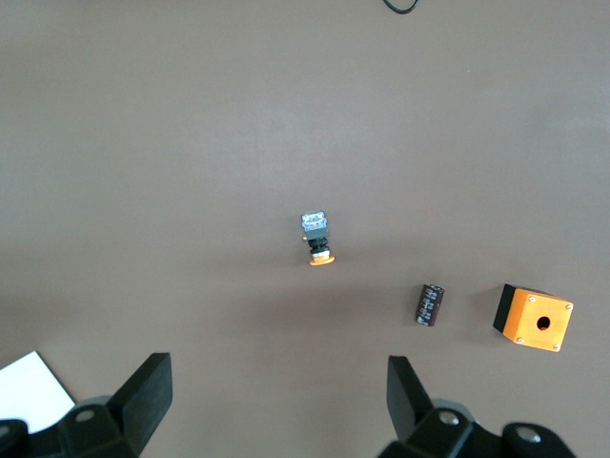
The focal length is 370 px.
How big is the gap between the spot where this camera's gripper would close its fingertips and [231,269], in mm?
438

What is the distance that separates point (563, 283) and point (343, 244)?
1.204 ft

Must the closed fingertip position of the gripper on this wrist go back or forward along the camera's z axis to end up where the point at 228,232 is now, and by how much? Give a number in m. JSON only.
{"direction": "forward", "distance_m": 0.416}

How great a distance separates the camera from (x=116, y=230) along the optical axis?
578mm

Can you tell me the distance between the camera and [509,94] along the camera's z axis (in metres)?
0.560

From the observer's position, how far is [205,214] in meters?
0.576

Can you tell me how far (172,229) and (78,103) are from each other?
23.5 cm

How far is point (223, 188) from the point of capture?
57.2 cm

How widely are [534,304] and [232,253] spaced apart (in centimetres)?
46.1

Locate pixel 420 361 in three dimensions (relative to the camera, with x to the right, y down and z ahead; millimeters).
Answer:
(188, 217, 610)

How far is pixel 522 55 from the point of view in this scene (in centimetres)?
55.3

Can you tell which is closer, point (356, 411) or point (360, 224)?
point (360, 224)

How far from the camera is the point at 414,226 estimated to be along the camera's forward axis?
0.583m

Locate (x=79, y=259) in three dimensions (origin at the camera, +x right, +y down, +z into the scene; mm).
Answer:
(-363, 46, 583)

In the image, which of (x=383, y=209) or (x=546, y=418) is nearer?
(x=383, y=209)

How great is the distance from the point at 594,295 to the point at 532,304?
153 mm

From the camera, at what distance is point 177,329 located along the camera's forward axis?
59.8 centimetres

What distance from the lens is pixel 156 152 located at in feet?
1.850

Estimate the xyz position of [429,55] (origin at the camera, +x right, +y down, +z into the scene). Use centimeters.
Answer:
(18.4, -26.3, 55.2)

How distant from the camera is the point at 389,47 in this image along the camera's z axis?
54.9cm

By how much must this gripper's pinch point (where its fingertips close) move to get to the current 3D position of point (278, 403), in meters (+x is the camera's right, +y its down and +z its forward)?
(-0.037, 0.230, 0.452)

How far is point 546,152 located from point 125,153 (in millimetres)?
653

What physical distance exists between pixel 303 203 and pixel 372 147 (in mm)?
136

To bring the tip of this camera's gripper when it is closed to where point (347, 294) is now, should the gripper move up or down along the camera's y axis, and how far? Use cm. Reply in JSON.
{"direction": "down", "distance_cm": 4.3}
